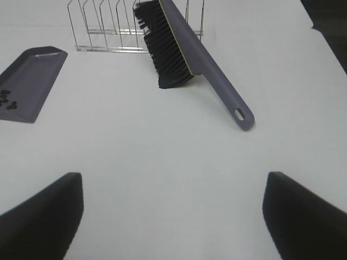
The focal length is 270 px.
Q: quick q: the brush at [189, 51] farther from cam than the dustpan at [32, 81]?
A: no
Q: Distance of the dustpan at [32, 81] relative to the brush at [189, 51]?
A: about 33.7 cm
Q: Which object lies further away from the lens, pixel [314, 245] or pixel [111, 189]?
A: pixel [111, 189]
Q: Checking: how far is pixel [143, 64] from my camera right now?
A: about 60.8 cm
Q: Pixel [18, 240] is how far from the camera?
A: about 7.2 cm
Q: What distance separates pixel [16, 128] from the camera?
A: about 48.6 cm
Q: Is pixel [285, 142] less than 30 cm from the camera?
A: no
